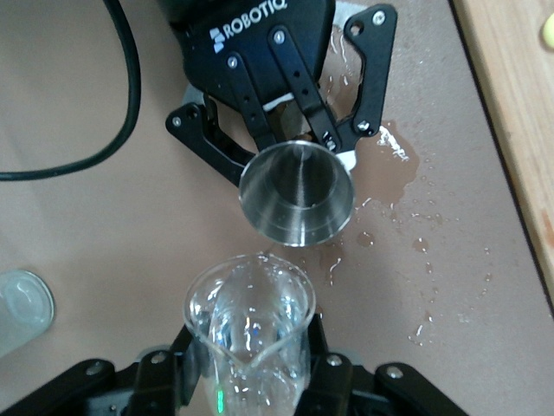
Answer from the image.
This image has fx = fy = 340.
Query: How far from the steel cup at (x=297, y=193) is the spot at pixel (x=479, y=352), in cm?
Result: 20.9 cm
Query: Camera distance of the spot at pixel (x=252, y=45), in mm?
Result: 139 mm
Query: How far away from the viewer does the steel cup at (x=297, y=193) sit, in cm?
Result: 15.6 cm
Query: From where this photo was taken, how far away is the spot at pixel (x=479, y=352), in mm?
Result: 252 mm
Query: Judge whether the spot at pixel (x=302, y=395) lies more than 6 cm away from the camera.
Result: yes
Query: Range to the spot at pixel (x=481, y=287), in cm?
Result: 24.4 cm
